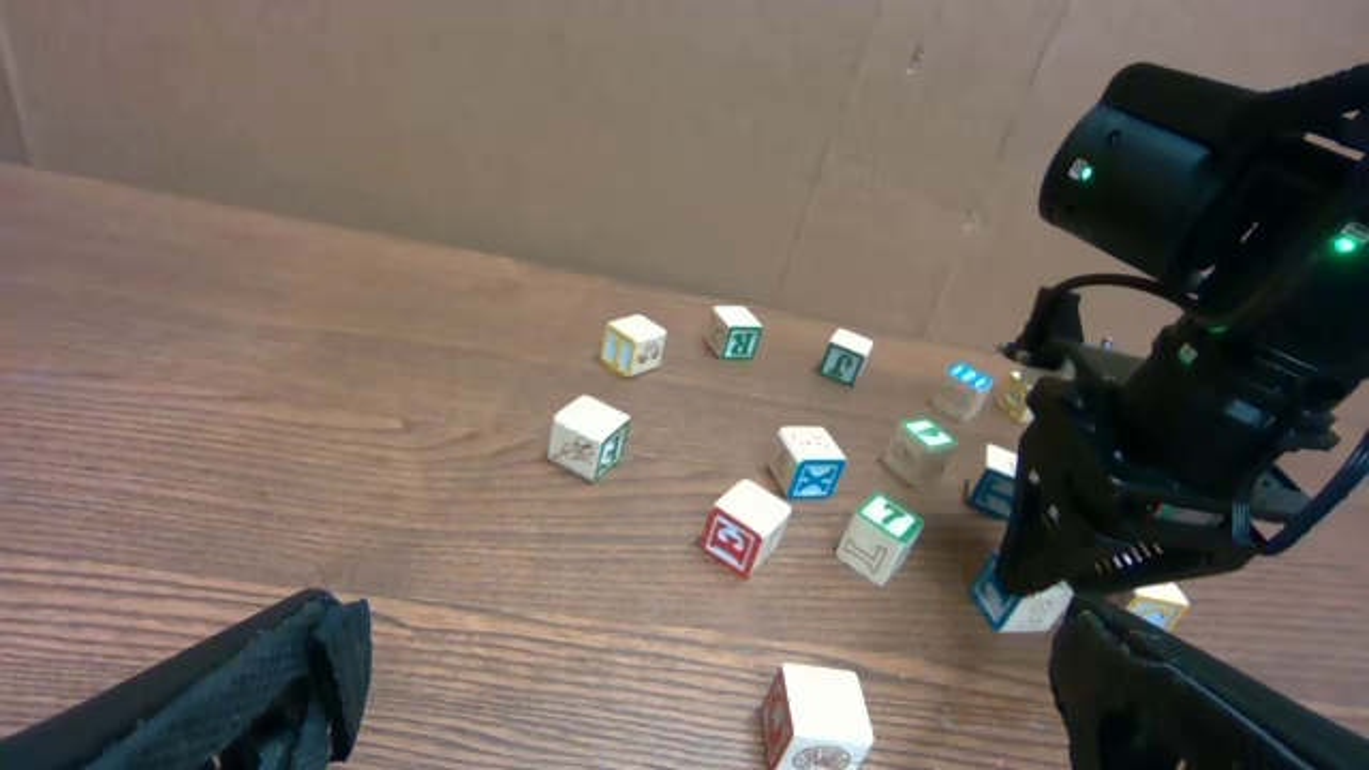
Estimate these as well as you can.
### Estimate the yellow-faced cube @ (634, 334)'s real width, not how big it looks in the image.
Approximately 4.0cm.

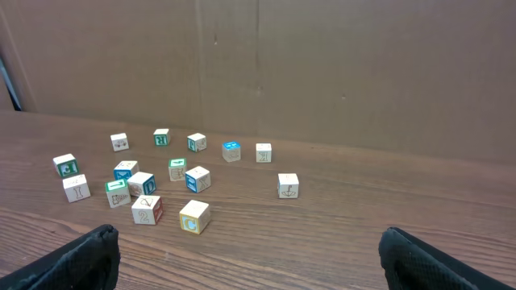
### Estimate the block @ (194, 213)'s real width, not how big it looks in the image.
Approximately 4.2cm.

